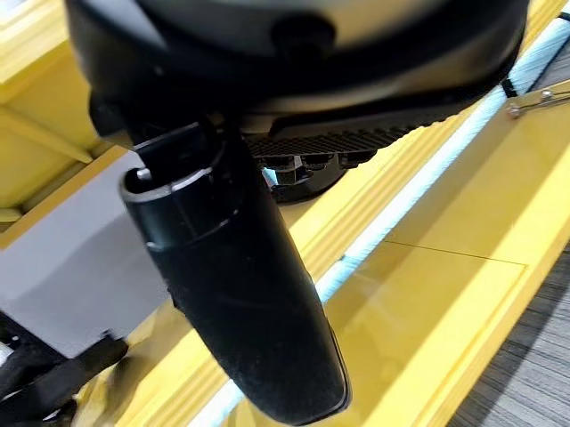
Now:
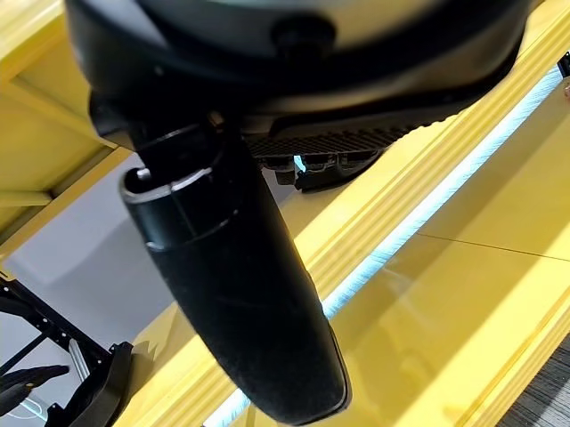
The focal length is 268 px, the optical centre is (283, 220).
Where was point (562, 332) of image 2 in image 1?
[507, 326]
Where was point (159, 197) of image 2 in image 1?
on the gripper
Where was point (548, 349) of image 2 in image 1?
[496, 342]
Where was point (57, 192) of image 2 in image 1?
[27, 207]
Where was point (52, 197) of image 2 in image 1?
[22, 213]
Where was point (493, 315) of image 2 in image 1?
[449, 313]
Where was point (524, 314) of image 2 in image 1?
[474, 311]
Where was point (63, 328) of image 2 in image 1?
[33, 347]
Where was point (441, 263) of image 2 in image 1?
[405, 267]
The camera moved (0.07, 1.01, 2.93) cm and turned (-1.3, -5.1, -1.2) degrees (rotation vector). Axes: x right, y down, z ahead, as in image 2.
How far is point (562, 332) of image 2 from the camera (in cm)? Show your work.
Match in image 1: (507, 326)
Lens distortion: too large to triangulate
Estimated depth ≈ 36.7 cm
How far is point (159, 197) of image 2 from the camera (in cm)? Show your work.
Match in image 1: it moves with the camera, so can't triangulate
Estimated depth ≈ 5.2 cm
